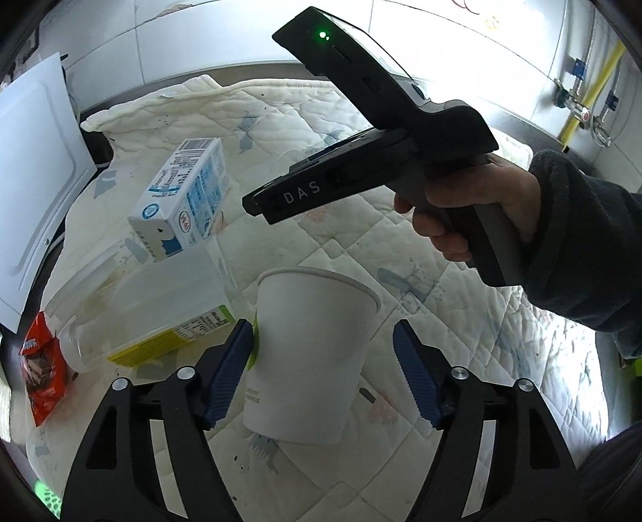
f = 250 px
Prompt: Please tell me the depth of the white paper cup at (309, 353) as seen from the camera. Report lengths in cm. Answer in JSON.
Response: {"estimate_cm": 10.4}

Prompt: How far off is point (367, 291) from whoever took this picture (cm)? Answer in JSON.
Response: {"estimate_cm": 12.0}

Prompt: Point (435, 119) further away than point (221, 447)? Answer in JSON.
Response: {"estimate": false}

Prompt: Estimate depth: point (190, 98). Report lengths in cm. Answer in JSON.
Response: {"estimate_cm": 20.9}

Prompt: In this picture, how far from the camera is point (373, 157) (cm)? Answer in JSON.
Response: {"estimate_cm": 9.4}

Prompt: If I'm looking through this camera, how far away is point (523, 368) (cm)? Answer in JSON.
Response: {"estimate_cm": 15.5}

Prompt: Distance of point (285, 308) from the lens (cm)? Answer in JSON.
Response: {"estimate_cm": 11.3}

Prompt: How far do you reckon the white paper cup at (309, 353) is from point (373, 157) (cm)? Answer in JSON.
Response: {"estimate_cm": 8.8}

